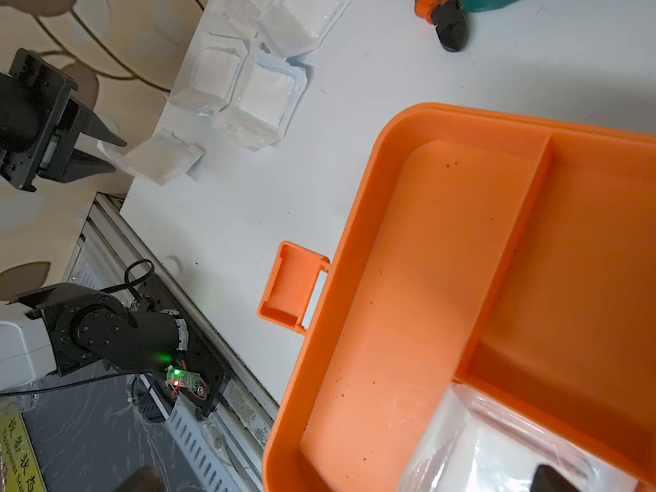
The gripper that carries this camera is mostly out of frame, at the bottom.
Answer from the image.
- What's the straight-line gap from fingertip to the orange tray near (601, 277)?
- About 13.8 cm.
